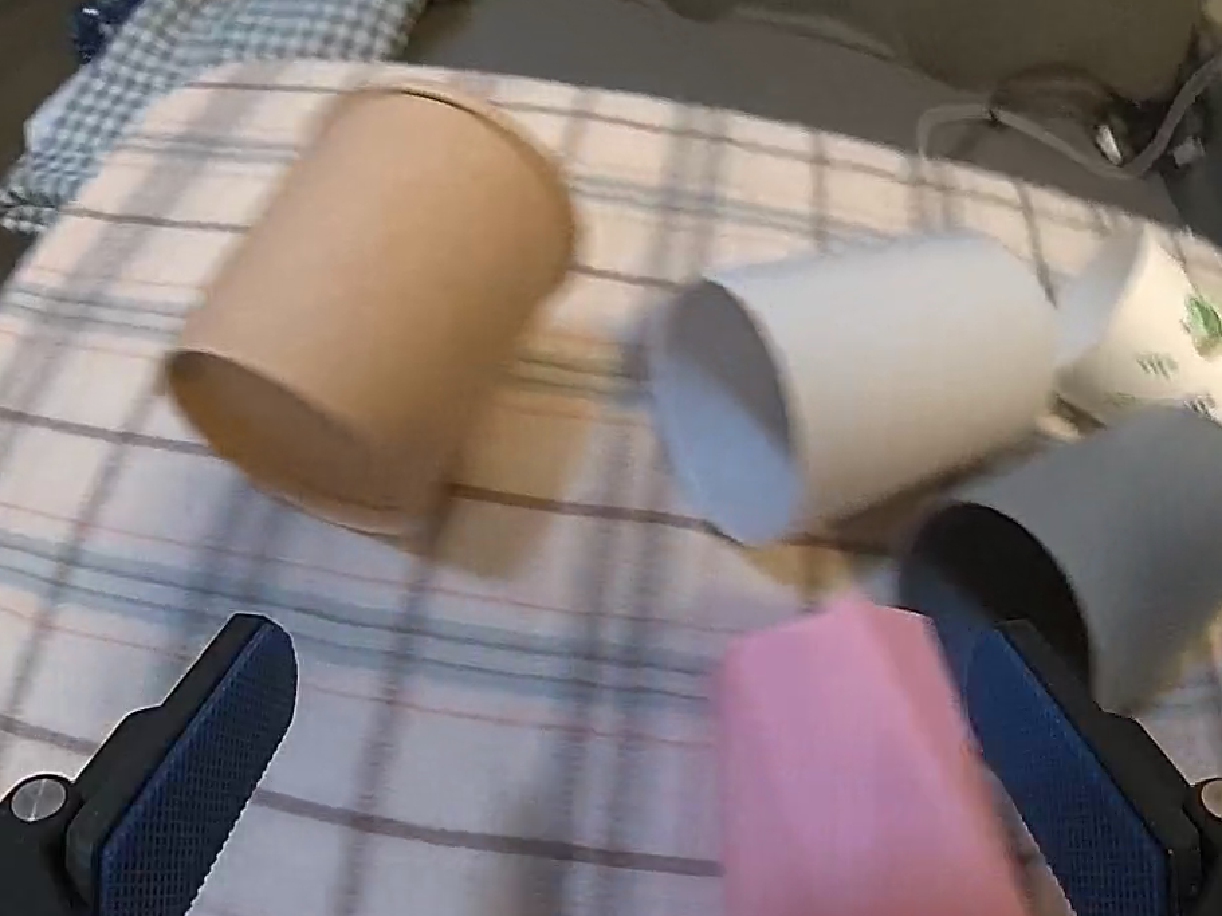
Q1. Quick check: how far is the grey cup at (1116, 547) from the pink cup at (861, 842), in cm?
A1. That's roughly 8.5 centimeters.

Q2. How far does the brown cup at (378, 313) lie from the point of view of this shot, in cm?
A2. Roughly 16.8 centimeters from the viewpoint.

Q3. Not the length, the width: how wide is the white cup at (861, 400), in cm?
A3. Best guess: 6.7 centimeters.

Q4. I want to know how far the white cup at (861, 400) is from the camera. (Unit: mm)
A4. The camera is 183 millimeters from the white cup at (861, 400).

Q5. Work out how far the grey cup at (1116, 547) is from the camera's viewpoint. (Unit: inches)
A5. Looks like 6.2 inches.

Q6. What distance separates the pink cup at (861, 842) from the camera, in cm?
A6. It's about 13.0 centimeters away.

